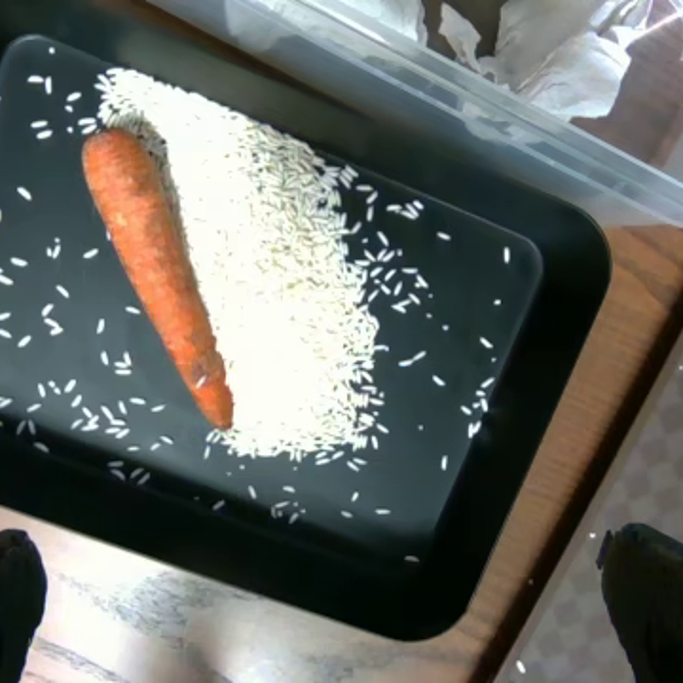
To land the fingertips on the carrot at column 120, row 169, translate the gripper three inches to the left, one inch up and seven inches forward.
